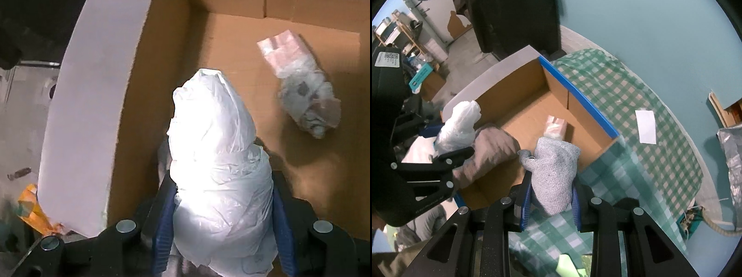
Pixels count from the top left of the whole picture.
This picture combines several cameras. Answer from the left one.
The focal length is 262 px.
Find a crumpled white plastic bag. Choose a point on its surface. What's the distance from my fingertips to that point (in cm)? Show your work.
Where the fingertips would meet: pixel (221, 176), depth ≈ 13.1 cm
Crumpled white plastic bag: pixel (220, 163), depth ≈ 9.5 cm
Forward = object depth - fingertip depth = 9.5 - 13.1 = -3.6 cm
Right of the fingertips ≈ -0.1 cm
Down from the fingertips ≈ -1.5 cm
Distance = √(forward² + right² + down²) = √((-3.6)² + (-0.1)² + (-1.5)²) = 3.9 cm
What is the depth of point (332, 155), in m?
0.276
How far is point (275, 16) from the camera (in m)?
0.308
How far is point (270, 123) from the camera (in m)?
0.291
